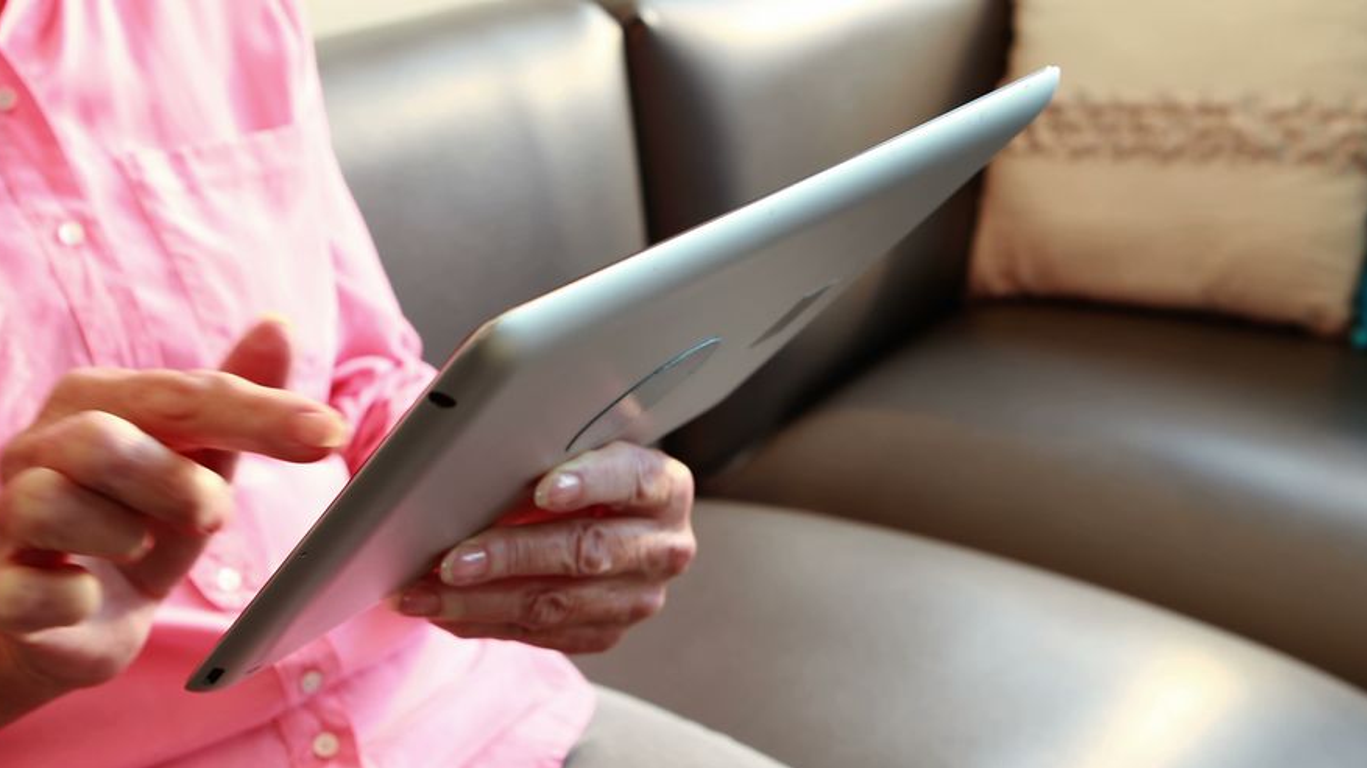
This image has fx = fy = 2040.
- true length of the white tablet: 0.270 m
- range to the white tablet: 0.505 m
